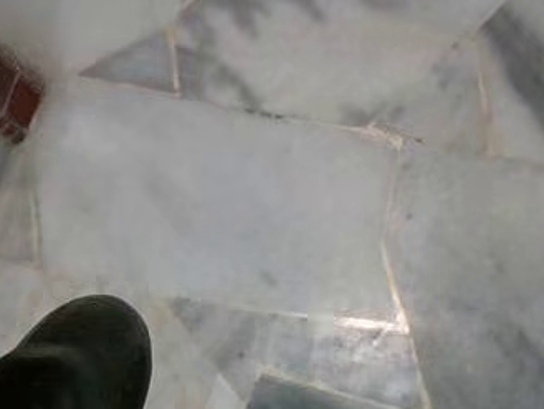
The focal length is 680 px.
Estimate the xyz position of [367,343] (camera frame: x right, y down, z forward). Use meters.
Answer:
(0.094, 0.136, 0.643)

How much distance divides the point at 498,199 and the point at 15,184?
0.498m

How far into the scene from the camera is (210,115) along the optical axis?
2.369 ft

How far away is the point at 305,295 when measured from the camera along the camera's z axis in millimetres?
662

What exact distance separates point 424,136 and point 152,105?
0.937 ft

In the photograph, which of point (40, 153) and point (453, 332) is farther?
point (40, 153)

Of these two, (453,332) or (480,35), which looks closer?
(453,332)

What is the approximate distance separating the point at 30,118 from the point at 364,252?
37.9 cm

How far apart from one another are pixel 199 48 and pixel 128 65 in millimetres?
78

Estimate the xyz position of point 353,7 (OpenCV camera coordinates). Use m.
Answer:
(0.087, -0.207, 0.733)

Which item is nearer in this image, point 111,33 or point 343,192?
point 343,192

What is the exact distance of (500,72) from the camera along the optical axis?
2.282ft

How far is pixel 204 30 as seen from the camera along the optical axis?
74.8cm

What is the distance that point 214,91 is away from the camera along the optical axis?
72.8 cm

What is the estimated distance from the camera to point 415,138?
0.688 meters

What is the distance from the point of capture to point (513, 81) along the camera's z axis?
0.691 m

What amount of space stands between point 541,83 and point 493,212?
0.145 metres

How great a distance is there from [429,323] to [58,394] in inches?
23.76

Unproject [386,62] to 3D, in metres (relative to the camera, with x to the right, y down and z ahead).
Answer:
(0.120, -0.147, 0.713)

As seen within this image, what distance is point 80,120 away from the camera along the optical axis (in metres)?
0.737

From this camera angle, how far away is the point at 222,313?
2.191ft
